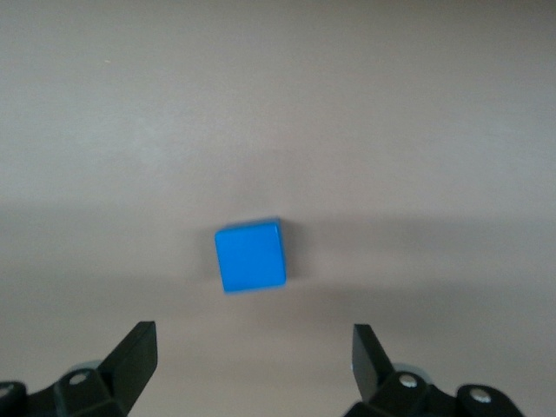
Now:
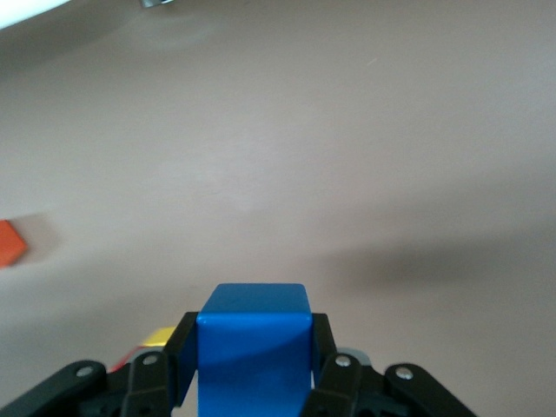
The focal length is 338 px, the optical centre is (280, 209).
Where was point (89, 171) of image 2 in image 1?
out of view
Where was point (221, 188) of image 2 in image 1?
out of view
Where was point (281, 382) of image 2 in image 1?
moved
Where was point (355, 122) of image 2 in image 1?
[68, 130]
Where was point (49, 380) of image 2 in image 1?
on the gripper
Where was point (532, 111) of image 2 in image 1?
[254, 179]
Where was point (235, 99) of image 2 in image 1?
out of view
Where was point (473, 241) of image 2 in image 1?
[165, 301]
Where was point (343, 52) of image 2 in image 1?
[72, 42]
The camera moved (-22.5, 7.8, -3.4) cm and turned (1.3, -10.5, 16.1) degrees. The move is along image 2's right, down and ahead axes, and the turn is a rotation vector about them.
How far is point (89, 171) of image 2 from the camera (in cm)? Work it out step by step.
Same point in image 1: out of view, so can't triangulate
Depth by eye ≈ 42.9 cm
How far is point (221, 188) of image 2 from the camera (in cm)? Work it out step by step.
Same point in image 1: out of view, so can't triangulate
Depth by eye ≈ 39.9 cm
